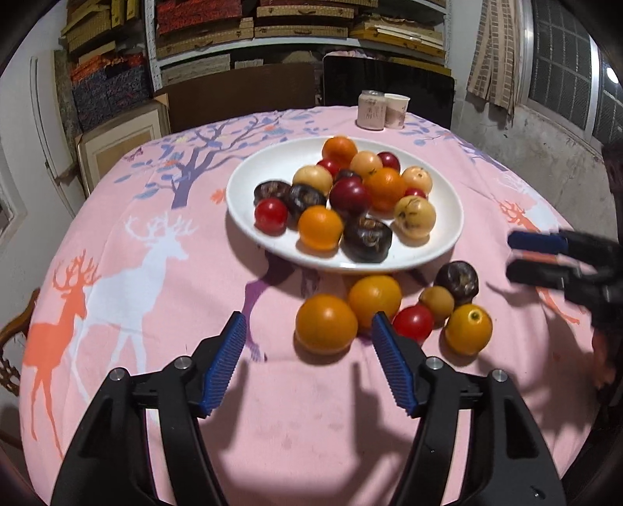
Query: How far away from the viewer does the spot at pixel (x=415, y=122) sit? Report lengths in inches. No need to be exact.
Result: 21
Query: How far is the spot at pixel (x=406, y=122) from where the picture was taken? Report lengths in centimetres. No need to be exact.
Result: 53
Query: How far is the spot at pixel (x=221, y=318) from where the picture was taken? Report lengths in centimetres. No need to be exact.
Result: 17
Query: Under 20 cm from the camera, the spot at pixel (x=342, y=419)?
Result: yes
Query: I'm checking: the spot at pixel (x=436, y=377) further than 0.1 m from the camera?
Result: no
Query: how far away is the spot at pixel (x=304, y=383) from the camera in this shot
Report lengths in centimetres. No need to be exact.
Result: 14
